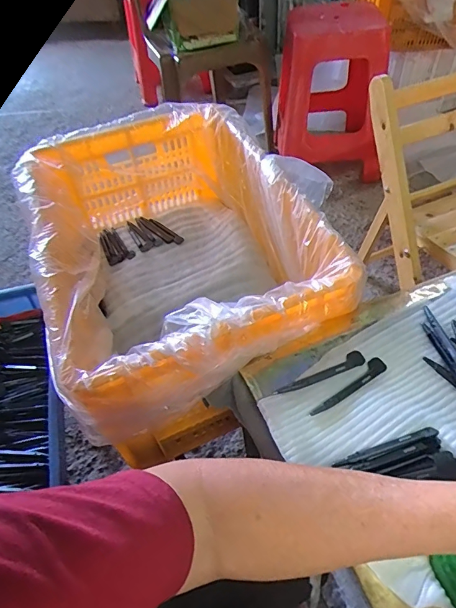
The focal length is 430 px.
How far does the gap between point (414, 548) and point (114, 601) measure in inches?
6.89

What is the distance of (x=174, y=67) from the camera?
117.5 centimetres

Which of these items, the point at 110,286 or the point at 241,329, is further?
the point at 110,286

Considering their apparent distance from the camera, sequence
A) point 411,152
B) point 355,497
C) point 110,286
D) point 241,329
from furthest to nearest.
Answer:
point 411,152 > point 110,286 > point 241,329 > point 355,497

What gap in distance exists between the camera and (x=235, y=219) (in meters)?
0.771

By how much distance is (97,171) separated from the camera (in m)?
0.702

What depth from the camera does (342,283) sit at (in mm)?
462

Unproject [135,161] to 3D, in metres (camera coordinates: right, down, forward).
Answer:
(-0.155, -0.240, 0.718)

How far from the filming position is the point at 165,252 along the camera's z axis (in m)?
0.756

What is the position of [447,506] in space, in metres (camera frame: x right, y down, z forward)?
(0.132, 0.122, 0.255)

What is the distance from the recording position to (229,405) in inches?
17.72

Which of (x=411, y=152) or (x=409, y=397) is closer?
(x=409, y=397)

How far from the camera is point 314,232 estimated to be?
52.8cm

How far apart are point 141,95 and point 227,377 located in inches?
60.37

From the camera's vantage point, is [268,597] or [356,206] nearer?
[268,597]

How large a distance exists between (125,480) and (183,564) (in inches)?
2.32

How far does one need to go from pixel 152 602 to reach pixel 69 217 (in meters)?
0.518

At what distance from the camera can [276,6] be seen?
1646 mm

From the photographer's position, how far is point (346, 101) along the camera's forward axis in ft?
4.921

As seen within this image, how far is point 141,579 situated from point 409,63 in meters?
1.654

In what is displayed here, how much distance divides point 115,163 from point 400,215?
59.0 centimetres

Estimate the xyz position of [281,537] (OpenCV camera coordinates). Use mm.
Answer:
(33, 144, 264)

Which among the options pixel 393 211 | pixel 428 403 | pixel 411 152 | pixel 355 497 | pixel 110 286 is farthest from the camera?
pixel 411 152
